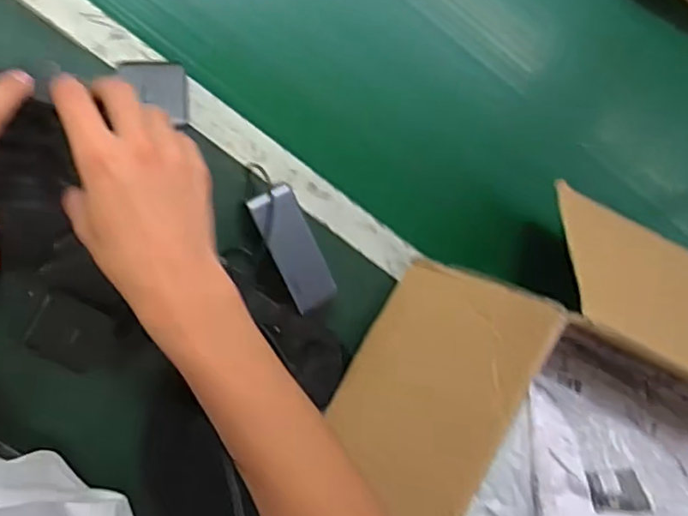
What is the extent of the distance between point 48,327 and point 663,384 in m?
0.66

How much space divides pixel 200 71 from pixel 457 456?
0.60 m

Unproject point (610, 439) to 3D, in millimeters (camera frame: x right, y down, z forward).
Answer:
(214, 151, 570)

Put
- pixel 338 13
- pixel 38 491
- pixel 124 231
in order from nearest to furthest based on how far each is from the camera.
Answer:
pixel 124 231
pixel 38 491
pixel 338 13

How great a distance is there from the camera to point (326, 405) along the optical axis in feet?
2.25

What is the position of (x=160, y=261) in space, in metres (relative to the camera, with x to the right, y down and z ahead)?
(-0.105, 0.002, 0.325)

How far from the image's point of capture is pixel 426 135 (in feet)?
2.67

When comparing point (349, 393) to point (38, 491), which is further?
point (349, 393)

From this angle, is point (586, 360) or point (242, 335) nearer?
point (242, 335)

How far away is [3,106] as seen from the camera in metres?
0.31

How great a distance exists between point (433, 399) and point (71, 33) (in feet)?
1.70

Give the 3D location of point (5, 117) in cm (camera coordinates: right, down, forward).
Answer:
(-19.4, -8.1, 30.9)

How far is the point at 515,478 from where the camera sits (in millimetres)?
548

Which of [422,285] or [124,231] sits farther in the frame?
[422,285]

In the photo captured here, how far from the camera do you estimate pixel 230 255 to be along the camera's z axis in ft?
2.09

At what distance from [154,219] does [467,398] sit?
371mm

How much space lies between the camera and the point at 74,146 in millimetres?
317

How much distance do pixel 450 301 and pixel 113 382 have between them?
36.0cm

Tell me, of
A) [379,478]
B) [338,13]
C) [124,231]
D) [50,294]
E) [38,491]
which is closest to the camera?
[124,231]

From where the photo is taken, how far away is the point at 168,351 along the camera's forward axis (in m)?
0.33

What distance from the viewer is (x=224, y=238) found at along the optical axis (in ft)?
2.08

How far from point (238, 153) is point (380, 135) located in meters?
0.27

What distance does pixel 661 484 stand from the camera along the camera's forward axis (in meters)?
0.55
